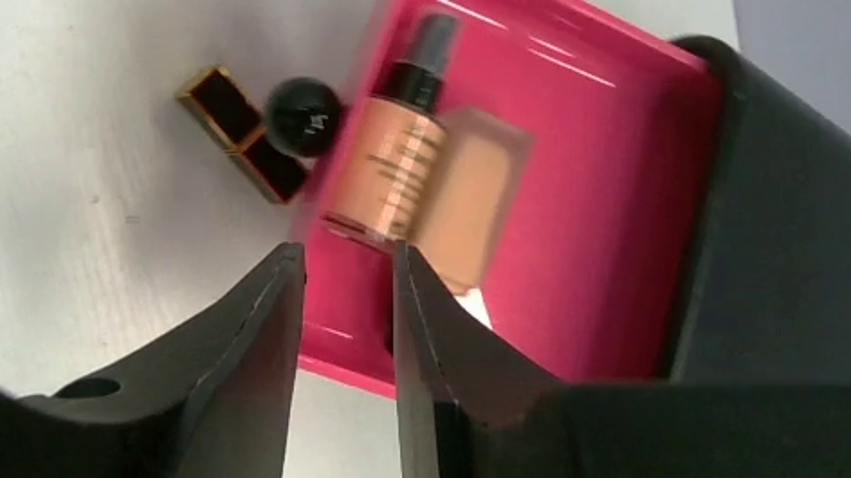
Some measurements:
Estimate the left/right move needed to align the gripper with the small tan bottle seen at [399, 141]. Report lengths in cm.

Right by 1.4 cm

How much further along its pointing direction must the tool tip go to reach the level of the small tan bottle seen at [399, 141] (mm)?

Roughly 92 mm

